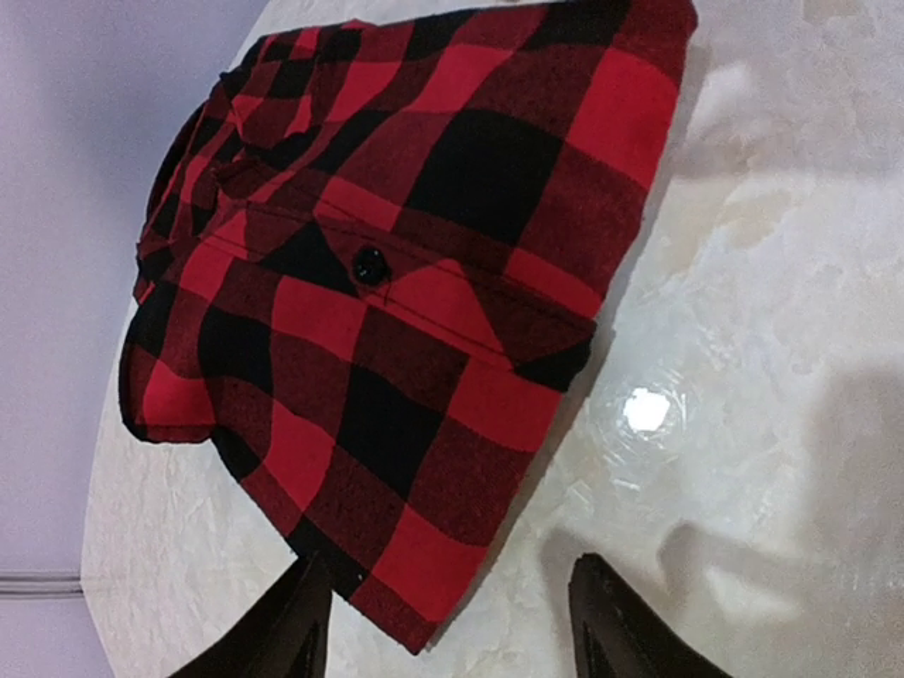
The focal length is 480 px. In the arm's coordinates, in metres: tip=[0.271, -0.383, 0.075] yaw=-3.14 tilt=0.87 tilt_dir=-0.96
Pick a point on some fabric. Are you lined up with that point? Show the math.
Fabric: pixel (393, 211)
Spot straight below the gripper: (568, 532)
Error right in the image ≈ -0.038 m
Error up in the image ≈ 0.105 m
Image right, in the arm's axes = (cos(yaw), sin(yaw)) = (cos(-3.14), sin(-3.14)) = (-1.000, -0.002)
Image up, in the arm's axes = (-sin(yaw), cos(yaw)) = (0.002, -1.000)
Move = error right × image right + error up × image up = -0.038 × (-1.000, -0.002) + 0.105 × (0.002, -1.000) = (0.038, -0.105) m
Target = tip + move = (0.271, -0.383) + (0.038, -0.105) = (0.309, -0.488) m
Length of the move = √(0.038² + (-0.105)²) = 0.112 m
Lined up (within 0.02 m)? 0.112 ≥ 0.02, so no
